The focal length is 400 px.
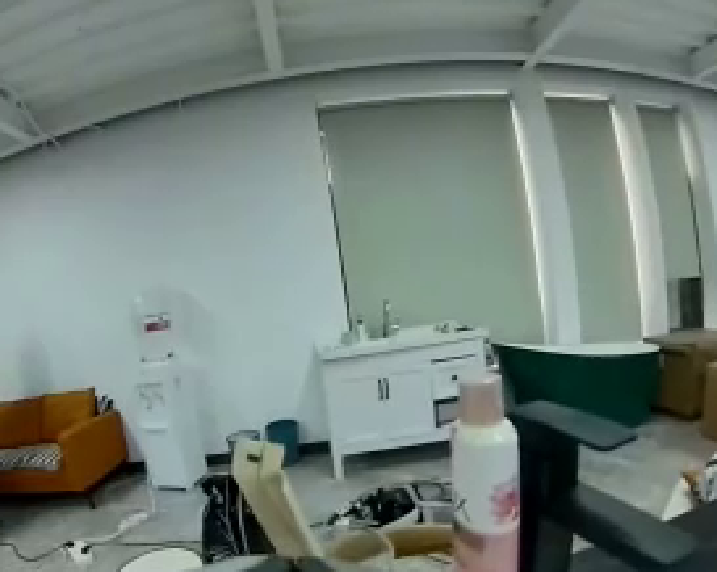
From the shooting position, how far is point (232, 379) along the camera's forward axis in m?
2.658

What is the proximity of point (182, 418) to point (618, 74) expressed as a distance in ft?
15.143

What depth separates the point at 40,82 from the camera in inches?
84.44

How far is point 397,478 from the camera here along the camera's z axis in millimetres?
2148

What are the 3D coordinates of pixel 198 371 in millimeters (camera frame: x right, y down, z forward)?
(-1141, 590, 2631)

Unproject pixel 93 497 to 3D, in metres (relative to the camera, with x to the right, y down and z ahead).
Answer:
(-1.786, 1.388, 2.059)

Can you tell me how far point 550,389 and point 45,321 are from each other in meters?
3.667

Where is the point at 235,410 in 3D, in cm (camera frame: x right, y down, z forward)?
(-87.8, 88.2, 264.0)

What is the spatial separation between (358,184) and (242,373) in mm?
1609

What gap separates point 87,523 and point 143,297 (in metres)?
1.475

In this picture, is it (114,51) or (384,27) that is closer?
(114,51)

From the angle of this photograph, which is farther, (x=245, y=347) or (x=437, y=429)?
(x=245, y=347)

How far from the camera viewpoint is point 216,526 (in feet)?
4.197

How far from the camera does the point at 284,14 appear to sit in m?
2.346

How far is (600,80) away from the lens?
324.3 centimetres

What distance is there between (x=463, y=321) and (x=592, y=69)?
8.418 feet

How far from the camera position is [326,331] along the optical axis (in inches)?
108.90

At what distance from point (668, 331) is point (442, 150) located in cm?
251.2

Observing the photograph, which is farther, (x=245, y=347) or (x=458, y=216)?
(x=458, y=216)

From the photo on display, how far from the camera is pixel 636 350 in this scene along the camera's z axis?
2547 millimetres

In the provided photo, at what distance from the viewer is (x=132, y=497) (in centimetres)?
208.4
